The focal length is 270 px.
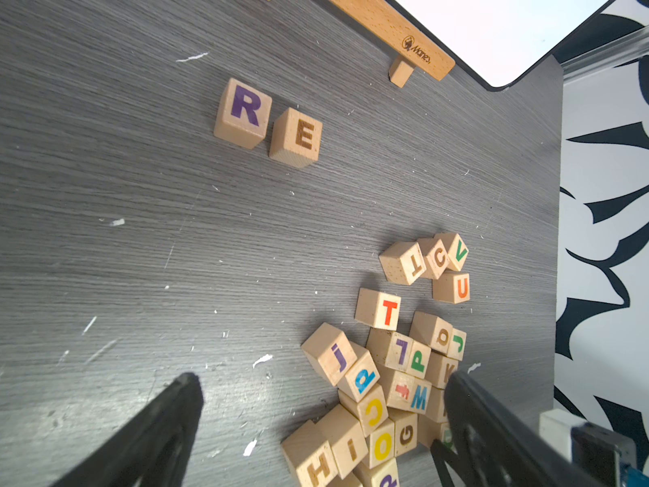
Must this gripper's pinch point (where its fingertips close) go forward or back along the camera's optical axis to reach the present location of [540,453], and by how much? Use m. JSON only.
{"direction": "back", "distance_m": 0.033}

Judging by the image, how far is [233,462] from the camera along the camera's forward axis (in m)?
0.202

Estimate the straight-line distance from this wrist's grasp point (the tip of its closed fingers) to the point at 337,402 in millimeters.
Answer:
182

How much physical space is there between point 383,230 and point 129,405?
0.243 meters

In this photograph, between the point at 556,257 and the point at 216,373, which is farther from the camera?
the point at 556,257

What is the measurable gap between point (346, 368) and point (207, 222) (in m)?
0.152

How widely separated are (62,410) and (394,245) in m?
0.275

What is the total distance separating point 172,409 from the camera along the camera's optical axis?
0.259 ft

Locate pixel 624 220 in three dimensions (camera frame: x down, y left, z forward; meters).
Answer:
(-0.043, -0.580, 0.545)

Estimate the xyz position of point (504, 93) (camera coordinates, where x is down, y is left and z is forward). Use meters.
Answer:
(-0.228, -0.292, 0.446)

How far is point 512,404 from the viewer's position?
44.3cm

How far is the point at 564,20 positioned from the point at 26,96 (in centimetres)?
42.7

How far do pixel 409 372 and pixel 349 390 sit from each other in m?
0.068

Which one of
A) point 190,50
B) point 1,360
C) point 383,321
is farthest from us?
point 383,321

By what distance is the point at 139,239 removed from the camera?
16.9cm

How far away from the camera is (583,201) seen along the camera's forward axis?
593 mm

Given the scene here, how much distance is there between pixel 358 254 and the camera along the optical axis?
0.269 m

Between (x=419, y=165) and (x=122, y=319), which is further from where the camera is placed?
(x=419, y=165)

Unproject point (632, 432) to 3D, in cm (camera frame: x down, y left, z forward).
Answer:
(32.1, -55.6, 51.8)

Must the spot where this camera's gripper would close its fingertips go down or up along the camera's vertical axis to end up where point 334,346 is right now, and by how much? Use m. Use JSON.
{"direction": "down", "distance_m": 0.028}

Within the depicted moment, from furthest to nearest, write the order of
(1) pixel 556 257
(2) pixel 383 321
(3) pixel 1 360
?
(1) pixel 556 257 → (2) pixel 383 321 → (3) pixel 1 360

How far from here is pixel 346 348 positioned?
0.224 m

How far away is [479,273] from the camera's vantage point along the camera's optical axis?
0.393 m

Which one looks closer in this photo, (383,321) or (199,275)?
(199,275)

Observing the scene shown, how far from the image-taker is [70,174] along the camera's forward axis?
0.150 metres

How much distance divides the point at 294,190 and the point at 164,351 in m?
0.145

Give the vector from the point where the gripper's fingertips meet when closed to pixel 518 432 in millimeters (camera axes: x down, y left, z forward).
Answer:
(-5, -50, -28)
